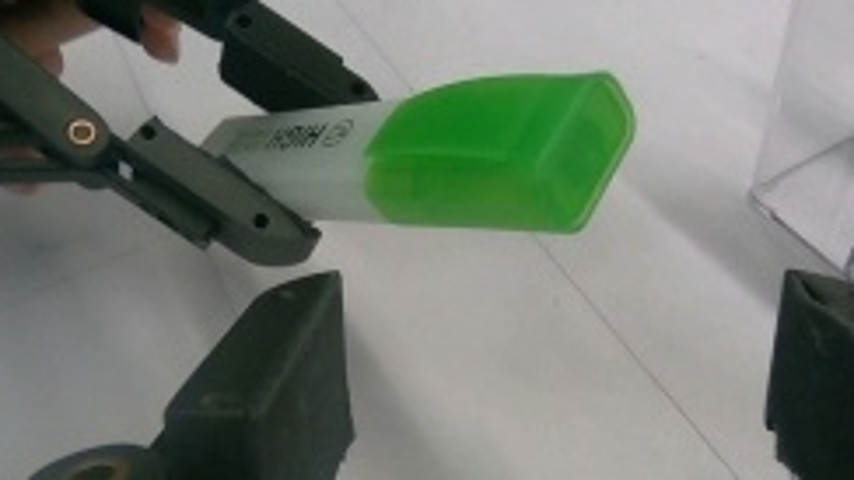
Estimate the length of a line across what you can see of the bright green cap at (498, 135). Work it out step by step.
True size ≈ 2.3 cm
Edges: (498, 78), (498, 225)
Size in the image = 225 − 78 = 147 px
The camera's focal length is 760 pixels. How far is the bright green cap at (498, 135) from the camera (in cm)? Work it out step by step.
Distance from the camera = focal length × true size ÷ size in the image = 760 × 2.3 ÷ 147 = 11.9 cm
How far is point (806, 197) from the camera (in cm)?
22.2
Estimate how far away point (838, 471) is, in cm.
8.6
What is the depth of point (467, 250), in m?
0.24
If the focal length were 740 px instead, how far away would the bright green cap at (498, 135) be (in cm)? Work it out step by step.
Distance from the camera = focal length × true size ÷ size in the image = 740 × 2.3 ÷ 147 = 11.6 cm
